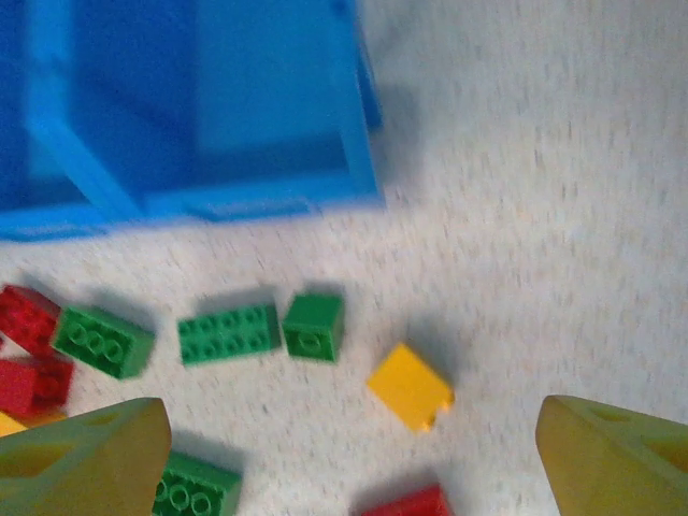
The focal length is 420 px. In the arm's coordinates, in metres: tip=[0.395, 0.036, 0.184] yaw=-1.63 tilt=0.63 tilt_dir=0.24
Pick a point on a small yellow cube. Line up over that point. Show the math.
Small yellow cube: pixel (406, 386)
Where the gripper would land: (405, 359)
Offset right in the image ≈ 0.001 m
Offset up in the image ≈ -0.014 m
Image right, in the arm's axes = (cos(yaw), sin(yaw)) = (cos(-1.63), sin(-1.63)) = (-0.059, -0.998)
Image up, in the arm's axes = (-sin(yaw), cos(yaw)) = (0.998, -0.059)
Move = offset right × image right + offset up × image up = 0.001 × (-0.059, -0.998) + (-0.014) × (0.998, -0.059) = (-0.014, 0.000) m
Goal = tip + move = (0.395, 0.036) + (-0.014, 0.000) = (0.381, 0.036) m
Distance to move = √((-0.014)² + 0.000²) = 0.014 m
Lined up to begin with (within 0.02 m)? 0.014 < 0.02, so yes
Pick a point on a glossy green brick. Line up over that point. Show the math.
Glossy green brick: pixel (247, 330)
Where the gripper would land: (405, 359)
Offset right in the image ≈ -0.099 m
Offset up in the image ≈ 0.015 m
Image right, in the arm's axes = (cos(yaw), sin(yaw)) = (cos(-1.63), sin(-1.63)) = (-0.059, -0.998)
Image up, in the arm's axes = (-sin(yaw), cos(yaw)) = (0.998, -0.059)
Move = offset right × image right + offset up × image up = -0.099 × (-0.059, -0.998) + 0.015 × (0.998, -0.059) = (0.021, 0.098) m
Goal = tip + move = (0.395, 0.036) + (0.021, 0.098) = (0.416, 0.134) m
Distance to move = √(0.021² + 0.098²) = 0.100 m
Lined up to begin with (within 0.02 m)? 0.100 ≥ 0.02, so no
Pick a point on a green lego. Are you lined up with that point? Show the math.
Green lego: pixel (91, 335)
Where the gripper would land: (405, 359)
Offset right in the image ≈ -0.217 m
Offset up in the image ≈ 0.011 m
Image right, in the arm's axes = (cos(yaw), sin(yaw)) = (cos(-1.63), sin(-1.63)) = (-0.059, -0.998)
Image up, in the arm's axes = (-sin(yaw), cos(yaw)) = (0.998, -0.059)
Move = offset right × image right + offset up × image up = -0.217 × (-0.059, -0.998) + 0.011 × (0.998, -0.059) = (0.024, 0.216) m
Goal = tip + move = (0.395, 0.036) + (0.024, 0.216) = (0.419, 0.252) m
Distance to move = √(0.024² + 0.216²) = 0.217 m
Lined up (within 0.02 m)? 0.217 ≥ 0.02, so no
